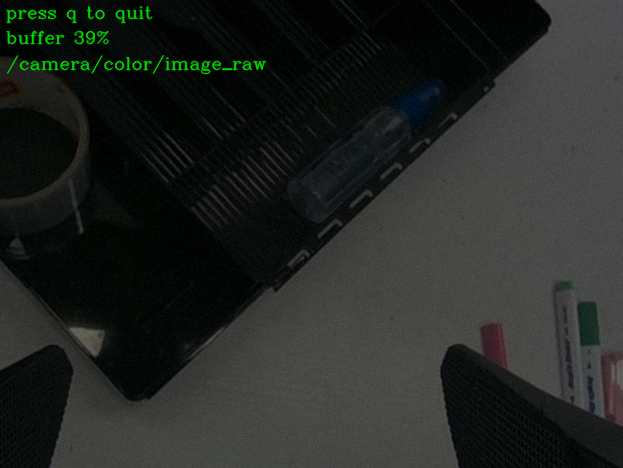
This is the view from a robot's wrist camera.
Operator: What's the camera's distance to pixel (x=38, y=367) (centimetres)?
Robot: 12.8
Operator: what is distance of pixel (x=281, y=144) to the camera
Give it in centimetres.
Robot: 40.2
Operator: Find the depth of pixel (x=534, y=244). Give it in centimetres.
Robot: 43.9
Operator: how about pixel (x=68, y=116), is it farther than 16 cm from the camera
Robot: Yes.
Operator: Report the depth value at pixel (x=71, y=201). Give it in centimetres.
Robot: 34.2
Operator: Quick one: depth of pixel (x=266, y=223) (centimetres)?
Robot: 38.3
